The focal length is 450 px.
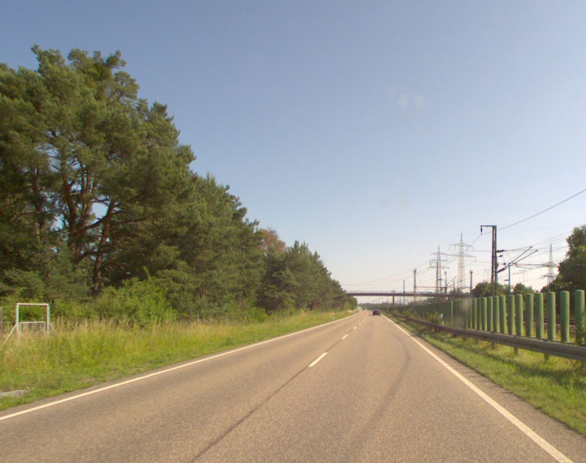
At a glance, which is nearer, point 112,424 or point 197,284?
point 112,424

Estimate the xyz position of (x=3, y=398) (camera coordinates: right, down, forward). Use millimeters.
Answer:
(-5175, 3063, 8959)

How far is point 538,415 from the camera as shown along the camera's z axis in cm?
556

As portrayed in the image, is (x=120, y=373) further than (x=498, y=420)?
Yes

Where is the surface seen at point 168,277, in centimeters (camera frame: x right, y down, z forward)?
(-738, 295, 2971)

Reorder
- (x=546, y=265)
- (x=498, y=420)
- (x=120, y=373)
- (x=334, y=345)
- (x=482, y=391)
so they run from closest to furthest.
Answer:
(x=498, y=420), (x=482, y=391), (x=120, y=373), (x=334, y=345), (x=546, y=265)

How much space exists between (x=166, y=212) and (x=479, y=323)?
16741mm

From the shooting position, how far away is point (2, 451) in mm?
5424

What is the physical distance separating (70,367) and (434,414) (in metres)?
10.3

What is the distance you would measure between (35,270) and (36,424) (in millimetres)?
19327

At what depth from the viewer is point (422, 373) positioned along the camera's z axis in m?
9.94

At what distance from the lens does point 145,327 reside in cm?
1880

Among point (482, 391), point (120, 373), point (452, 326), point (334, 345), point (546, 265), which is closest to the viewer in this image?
point (482, 391)

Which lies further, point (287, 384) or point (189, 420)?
point (287, 384)

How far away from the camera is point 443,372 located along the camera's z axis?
32.5ft

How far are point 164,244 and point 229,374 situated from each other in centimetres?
1996

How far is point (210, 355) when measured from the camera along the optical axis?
16.4 metres

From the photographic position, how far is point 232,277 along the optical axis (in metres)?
35.6

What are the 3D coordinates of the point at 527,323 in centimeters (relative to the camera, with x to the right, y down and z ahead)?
(661, 249, 1164)

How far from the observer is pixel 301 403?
7194 mm

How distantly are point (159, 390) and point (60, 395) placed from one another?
1803 millimetres

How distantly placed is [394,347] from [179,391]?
10436 millimetres

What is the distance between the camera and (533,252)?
44.2m
